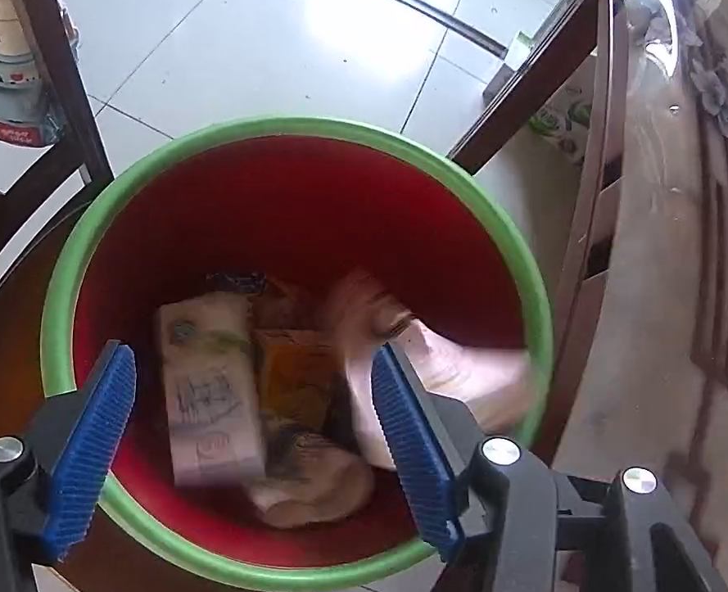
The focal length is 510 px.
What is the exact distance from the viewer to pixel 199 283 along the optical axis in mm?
356

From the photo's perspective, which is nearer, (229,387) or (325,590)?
(325,590)

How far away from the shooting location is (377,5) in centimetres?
121.5

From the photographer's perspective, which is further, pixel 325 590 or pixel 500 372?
pixel 500 372

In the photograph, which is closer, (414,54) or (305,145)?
(305,145)

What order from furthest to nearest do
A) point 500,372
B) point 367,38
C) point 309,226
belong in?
point 367,38, point 309,226, point 500,372

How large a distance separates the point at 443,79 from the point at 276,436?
44.25 inches

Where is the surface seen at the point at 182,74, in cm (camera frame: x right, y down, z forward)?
(-39.2, -49.0, 98.5)

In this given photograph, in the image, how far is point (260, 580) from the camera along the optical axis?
19.2 cm

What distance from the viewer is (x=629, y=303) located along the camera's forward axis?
0.23 m

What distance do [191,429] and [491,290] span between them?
0.628 feet

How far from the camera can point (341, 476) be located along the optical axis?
297 mm

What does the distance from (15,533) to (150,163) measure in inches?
8.15

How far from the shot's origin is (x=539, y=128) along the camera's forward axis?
4.006 feet

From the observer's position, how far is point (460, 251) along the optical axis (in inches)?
11.36

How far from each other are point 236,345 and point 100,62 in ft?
3.19

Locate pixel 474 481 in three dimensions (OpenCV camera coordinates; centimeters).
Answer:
(2.0, 3.2, 8.1)

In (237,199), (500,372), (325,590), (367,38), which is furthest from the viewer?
(367,38)

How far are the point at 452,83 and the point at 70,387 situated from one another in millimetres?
1226

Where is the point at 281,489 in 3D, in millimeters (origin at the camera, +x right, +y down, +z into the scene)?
(-45, 117, 285)

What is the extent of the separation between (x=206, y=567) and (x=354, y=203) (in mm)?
221

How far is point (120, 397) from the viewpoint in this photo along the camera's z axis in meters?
0.10

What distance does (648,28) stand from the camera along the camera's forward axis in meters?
0.32
